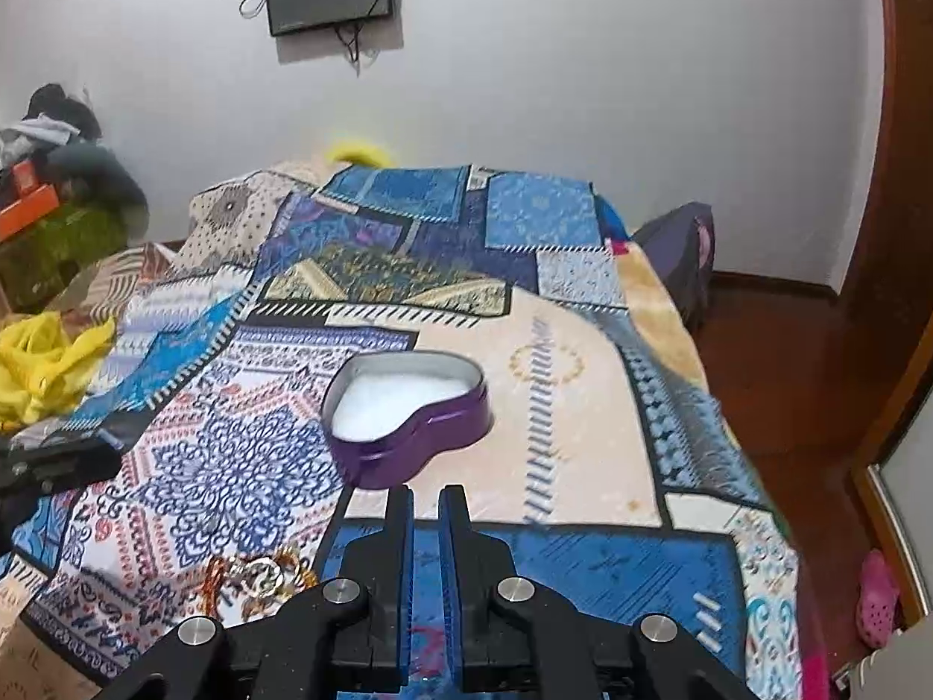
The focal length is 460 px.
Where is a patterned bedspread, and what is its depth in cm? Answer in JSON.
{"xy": [611, 474], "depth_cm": 22.9}
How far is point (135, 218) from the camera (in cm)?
158.3
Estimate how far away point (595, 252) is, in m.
0.662
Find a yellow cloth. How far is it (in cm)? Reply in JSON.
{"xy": [31, 373], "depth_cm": 53.4}
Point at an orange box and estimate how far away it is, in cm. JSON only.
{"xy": [40, 202], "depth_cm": 109.3}
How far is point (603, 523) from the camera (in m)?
0.202
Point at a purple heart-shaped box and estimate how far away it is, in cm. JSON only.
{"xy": [387, 461], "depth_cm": 24.3}
